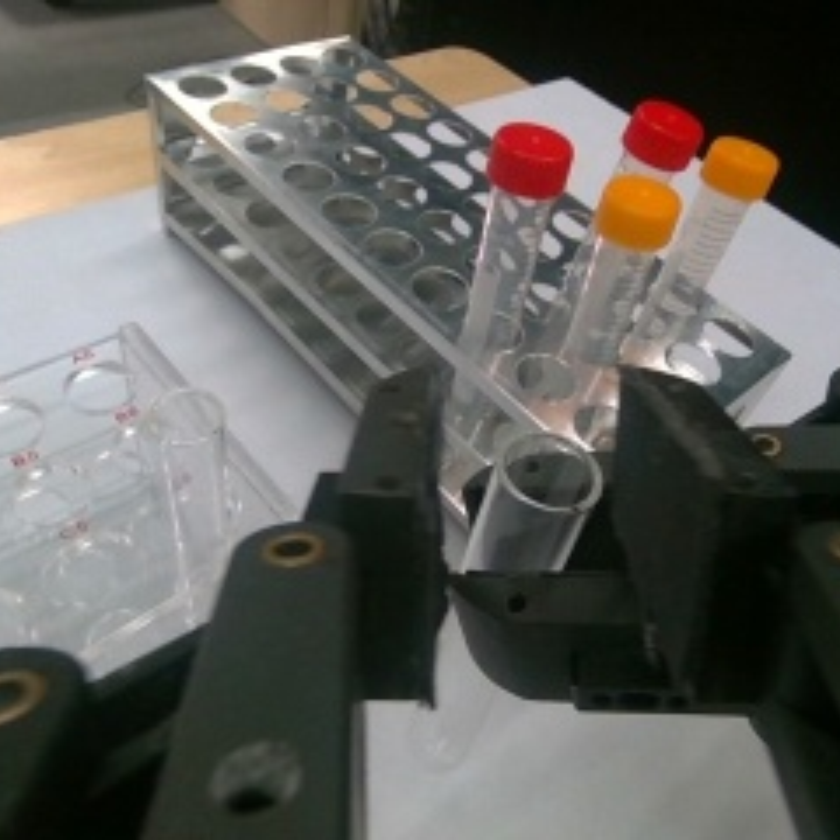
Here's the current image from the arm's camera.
To fit around the orange cap at (x=743, y=166), the fingers should spread 0.022 meters.
The picture puts the metal perforated rack at (x=320, y=162) at a depth of 0.274 meters.
